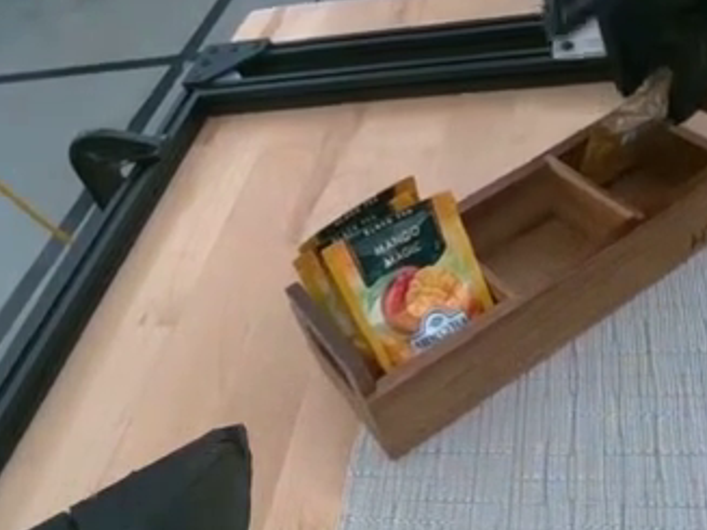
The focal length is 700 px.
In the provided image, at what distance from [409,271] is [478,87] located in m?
0.258

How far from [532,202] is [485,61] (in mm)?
174

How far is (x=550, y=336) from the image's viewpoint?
1.082ft

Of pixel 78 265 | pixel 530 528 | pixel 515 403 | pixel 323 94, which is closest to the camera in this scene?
pixel 530 528

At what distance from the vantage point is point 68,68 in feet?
9.568

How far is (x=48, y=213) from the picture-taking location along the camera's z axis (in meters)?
2.207

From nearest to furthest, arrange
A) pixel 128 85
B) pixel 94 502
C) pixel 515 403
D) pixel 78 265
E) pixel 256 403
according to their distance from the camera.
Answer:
pixel 94 502
pixel 515 403
pixel 256 403
pixel 78 265
pixel 128 85

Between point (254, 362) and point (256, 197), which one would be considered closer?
point (254, 362)

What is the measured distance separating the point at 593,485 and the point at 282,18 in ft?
1.802

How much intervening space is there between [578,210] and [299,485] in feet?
0.668

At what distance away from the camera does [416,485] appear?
309 mm

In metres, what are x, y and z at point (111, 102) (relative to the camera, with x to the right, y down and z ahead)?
(-0.854, -0.571, 2.621)

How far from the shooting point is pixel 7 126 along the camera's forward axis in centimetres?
269.8

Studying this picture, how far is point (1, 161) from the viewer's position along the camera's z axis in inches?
99.18

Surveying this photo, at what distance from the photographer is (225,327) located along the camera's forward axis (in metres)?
0.414

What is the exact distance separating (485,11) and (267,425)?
415 mm

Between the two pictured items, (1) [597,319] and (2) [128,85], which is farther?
(2) [128,85]

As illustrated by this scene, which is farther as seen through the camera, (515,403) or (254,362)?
(254,362)

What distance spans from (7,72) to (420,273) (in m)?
3.172

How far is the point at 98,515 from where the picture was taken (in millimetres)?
75

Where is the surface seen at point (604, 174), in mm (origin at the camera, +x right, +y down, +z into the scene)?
(140, -50, 383)

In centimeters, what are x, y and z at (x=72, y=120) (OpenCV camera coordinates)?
(-98.2, -50.4, 259.8)

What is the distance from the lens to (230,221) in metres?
0.486
